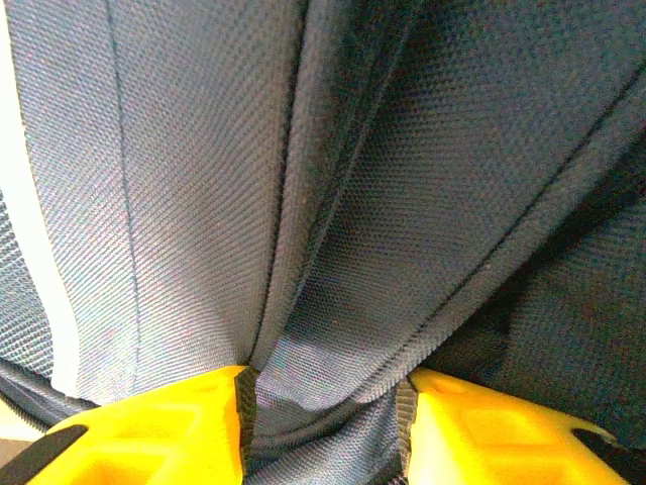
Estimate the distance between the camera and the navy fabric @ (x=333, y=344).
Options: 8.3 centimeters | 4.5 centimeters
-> 8.3 centimeters
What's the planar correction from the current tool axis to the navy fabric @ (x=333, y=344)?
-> Right 0.1 centimeters, up 1.6 centimeters.
